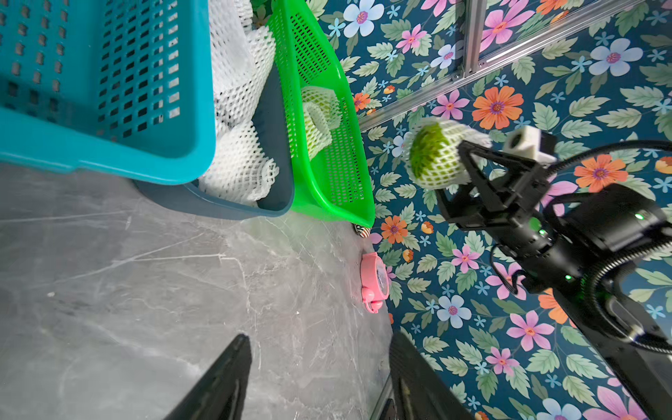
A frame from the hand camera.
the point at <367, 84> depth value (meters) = 0.664
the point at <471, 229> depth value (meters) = 0.297
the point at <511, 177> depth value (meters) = 0.248
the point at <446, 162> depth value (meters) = 0.281
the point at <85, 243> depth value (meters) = 0.163
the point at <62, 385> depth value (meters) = 0.139
